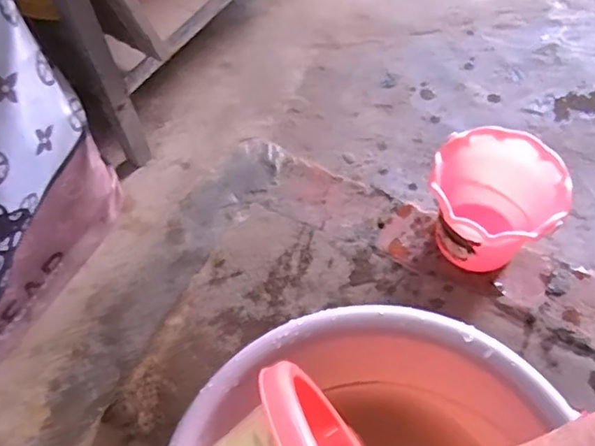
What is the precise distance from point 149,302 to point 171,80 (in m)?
0.415

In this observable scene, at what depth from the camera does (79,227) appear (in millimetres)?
766

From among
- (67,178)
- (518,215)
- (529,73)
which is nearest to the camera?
(67,178)

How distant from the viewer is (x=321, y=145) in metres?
0.923

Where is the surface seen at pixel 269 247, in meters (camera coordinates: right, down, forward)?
(-0.041, 0.035, 0.814)

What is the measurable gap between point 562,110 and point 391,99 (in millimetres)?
290

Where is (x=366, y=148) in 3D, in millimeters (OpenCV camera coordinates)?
(113, -123, 920)

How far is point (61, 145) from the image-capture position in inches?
26.96

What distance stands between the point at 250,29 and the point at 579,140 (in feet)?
2.037

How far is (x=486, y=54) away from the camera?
102.9cm

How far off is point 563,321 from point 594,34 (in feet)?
2.003

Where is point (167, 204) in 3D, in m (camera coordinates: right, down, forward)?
(-0.198, -0.028, 0.852)

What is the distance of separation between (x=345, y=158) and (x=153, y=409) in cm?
47.5

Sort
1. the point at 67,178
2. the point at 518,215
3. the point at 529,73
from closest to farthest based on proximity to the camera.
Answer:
1. the point at 67,178
2. the point at 518,215
3. the point at 529,73

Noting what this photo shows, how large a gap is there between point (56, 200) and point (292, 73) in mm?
484

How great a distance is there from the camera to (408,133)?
36.93 inches

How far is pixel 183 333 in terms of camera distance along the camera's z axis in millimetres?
768

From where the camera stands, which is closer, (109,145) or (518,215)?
(518,215)

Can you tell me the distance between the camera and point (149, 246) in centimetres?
82.4

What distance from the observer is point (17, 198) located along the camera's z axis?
24.80 inches

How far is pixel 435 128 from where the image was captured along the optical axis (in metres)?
0.944

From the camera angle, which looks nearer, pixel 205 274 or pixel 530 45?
pixel 205 274

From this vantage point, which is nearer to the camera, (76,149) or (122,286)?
(76,149)
